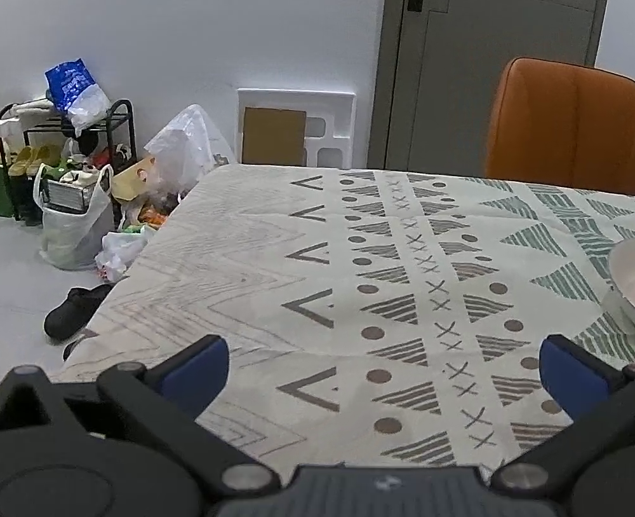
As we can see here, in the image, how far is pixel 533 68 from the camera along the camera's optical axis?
805mm

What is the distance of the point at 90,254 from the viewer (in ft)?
5.409

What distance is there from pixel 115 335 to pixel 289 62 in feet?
5.120

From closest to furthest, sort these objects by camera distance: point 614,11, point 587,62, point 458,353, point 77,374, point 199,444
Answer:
point 199,444 → point 77,374 → point 458,353 → point 614,11 → point 587,62

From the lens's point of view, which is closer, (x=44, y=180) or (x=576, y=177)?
(x=576, y=177)

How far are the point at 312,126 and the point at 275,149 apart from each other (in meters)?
0.169

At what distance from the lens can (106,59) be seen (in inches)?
67.25

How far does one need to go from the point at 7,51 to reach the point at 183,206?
6.309 ft

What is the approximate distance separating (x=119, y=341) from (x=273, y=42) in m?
1.571

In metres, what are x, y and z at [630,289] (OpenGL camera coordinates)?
(0.320, -0.038, -0.410)

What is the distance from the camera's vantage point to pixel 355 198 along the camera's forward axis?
57.4 cm

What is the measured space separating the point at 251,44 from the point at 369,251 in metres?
1.471

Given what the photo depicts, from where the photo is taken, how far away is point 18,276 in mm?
1587

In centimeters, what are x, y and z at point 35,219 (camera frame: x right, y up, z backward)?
(-129.3, 14.9, -187.0)

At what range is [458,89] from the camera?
1701 mm

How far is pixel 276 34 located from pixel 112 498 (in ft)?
5.955

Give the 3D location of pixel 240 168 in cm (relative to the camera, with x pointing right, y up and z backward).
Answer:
(-10.8, 12.3, -64.3)

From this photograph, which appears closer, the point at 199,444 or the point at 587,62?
the point at 199,444

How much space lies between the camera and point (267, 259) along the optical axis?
1.508ft

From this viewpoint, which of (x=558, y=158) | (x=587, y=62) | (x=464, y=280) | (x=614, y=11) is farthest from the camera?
(x=587, y=62)

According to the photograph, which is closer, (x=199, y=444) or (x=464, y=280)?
(x=199, y=444)

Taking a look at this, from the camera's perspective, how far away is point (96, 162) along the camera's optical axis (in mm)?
1735

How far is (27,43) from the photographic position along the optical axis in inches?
65.47
